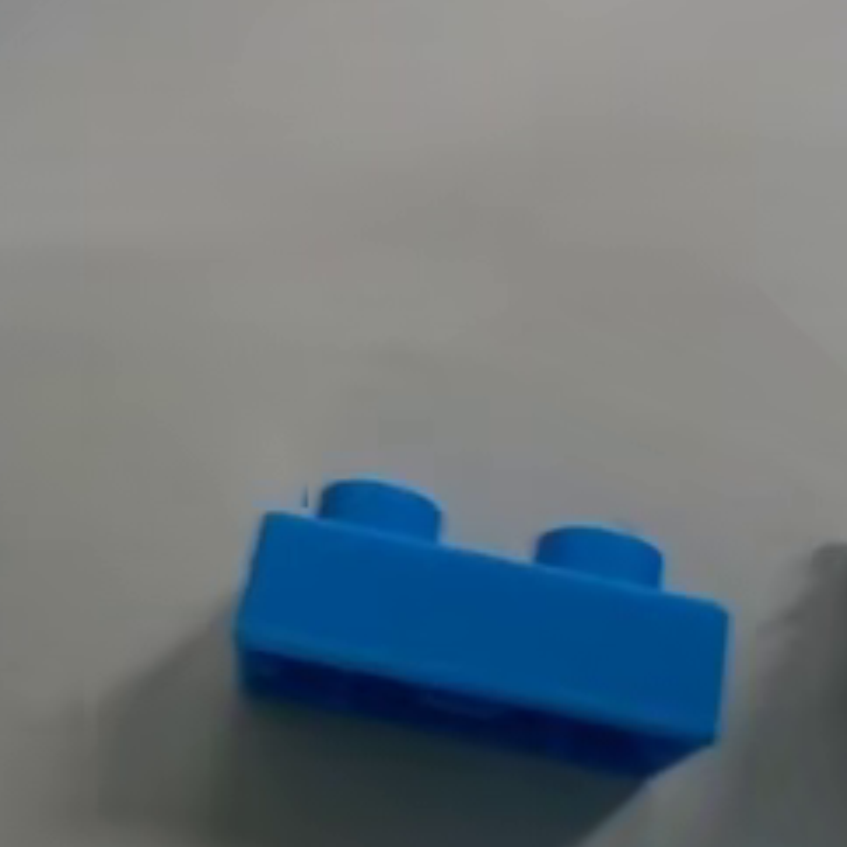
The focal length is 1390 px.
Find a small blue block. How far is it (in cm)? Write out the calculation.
Position in the image: (561, 652)
Endpoints: (250, 571), (722, 675)
Size in the image = √((722 − 250)² + (675 − 571)²) = 483 px
Real size ≈ 3.1 cm
Depth = focal length × real size / size in the image = 1390 × 3.1 / 483 = 8.9 cm
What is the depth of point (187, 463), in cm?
10.7
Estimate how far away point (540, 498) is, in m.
0.106
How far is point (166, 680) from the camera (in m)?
0.102
